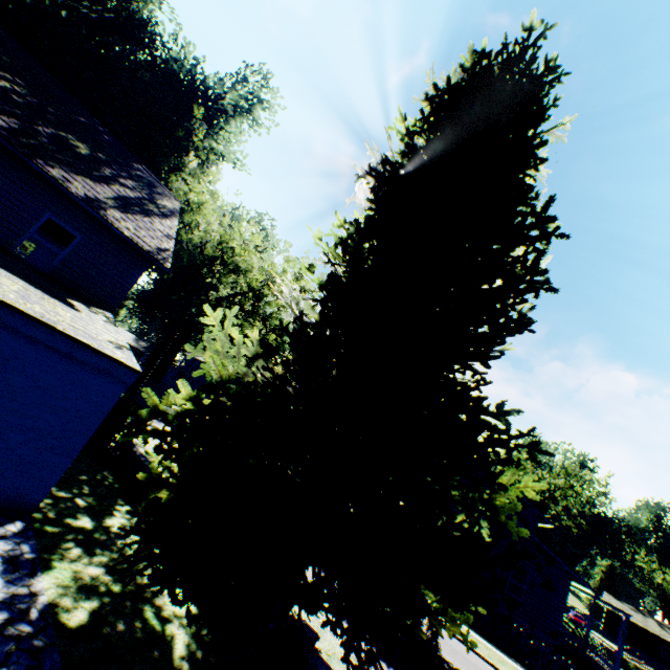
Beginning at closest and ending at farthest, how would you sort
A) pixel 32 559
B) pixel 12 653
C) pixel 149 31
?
1. pixel 12 653
2. pixel 32 559
3. pixel 149 31

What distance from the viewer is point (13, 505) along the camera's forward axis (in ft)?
22.1

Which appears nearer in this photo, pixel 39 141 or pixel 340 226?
pixel 340 226

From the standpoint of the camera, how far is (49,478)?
7105mm

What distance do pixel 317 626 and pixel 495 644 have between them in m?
13.0

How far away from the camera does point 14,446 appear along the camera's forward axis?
6.61m

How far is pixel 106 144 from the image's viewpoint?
14.1 m

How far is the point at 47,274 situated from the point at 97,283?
131 centimetres

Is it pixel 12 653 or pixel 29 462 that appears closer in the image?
pixel 12 653

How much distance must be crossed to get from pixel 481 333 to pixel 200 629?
26.0 ft

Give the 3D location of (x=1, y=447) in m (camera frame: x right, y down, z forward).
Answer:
(-6.45, 2.18, 6.48)

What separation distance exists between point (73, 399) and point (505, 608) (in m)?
25.8

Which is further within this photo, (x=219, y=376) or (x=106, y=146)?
(x=106, y=146)

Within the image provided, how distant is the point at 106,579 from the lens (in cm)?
627

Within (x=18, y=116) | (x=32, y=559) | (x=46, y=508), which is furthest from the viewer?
(x=18, y=116)

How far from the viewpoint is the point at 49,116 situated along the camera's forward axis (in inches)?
459

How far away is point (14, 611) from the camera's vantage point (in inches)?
184

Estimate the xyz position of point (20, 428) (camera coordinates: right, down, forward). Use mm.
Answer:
(-6236, 1857, 6641)

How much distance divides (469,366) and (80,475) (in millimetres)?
11203

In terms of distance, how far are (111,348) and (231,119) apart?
2736 centimetres

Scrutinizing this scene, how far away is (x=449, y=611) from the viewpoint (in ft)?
19.1

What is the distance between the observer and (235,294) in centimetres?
2269

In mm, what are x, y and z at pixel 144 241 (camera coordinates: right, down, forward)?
(-6970, -3437, 12289)
